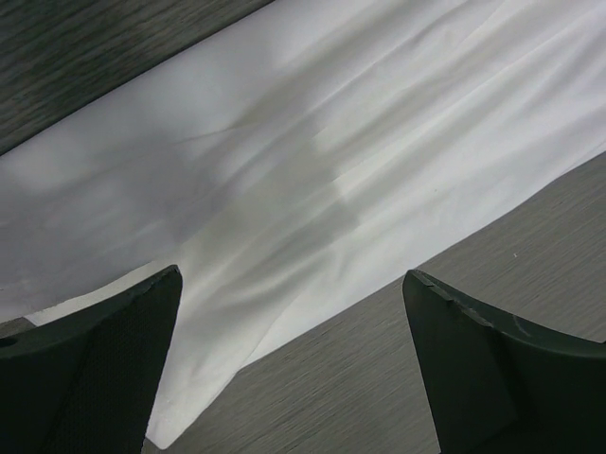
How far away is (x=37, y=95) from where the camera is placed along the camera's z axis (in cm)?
12.9

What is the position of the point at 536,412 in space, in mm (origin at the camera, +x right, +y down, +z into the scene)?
(44, 35, 69)

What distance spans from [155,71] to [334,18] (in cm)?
7.4

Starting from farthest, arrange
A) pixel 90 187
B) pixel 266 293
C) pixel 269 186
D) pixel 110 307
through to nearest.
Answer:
pixel 266 293 → pixel 269 186 → pixel 90 187 → pixel 110 307

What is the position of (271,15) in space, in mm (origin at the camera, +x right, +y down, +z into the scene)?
(-13, -82, 141)

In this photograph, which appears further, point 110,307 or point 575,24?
point 575,24

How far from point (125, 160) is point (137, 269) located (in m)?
0.050

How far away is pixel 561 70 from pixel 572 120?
33 millimetres

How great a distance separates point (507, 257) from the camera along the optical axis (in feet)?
0.809

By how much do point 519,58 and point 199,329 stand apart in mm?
213

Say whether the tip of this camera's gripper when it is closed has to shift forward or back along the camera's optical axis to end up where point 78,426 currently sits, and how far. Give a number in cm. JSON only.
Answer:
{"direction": "back", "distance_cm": 7.0}

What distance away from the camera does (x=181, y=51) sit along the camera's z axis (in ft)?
0.454

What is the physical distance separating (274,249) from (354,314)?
72mm

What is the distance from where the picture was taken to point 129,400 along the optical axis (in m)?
0.103

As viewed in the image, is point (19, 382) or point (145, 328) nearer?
point (19, 382)

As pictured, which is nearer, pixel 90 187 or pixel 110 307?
pixel 110 307

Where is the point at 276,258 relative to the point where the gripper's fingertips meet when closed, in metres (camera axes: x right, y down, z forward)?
(-0.010, -0.003, 0.040)

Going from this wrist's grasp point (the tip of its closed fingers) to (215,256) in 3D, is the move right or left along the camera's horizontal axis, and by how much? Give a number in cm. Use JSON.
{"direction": "left", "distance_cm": 3.9}

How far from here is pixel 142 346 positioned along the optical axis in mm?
111

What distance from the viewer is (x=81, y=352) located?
0.080 m

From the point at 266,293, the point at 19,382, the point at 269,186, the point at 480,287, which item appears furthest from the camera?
the point at 480,287

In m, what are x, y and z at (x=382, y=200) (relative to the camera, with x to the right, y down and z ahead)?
(0.041, -0.015, 0.194)

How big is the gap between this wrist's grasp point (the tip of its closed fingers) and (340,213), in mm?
53

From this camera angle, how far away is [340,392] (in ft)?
0.822

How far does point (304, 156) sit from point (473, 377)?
0.113 metres

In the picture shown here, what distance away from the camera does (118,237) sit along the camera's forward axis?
159 millimetres

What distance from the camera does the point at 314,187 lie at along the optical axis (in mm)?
179
